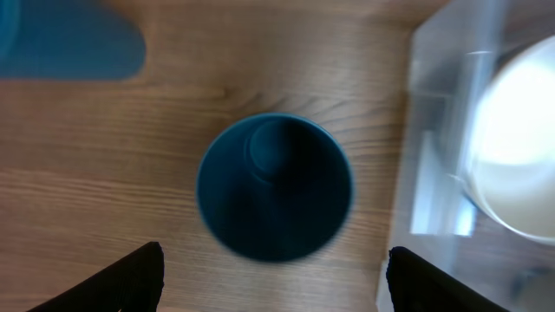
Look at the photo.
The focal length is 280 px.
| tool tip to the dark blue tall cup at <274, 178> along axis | 19.3 centimetres |
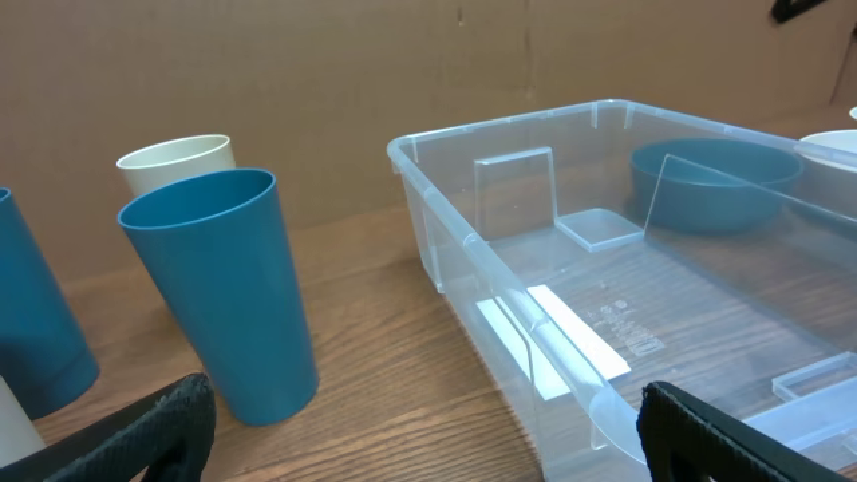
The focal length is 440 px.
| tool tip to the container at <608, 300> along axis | 25.5 centimetres |
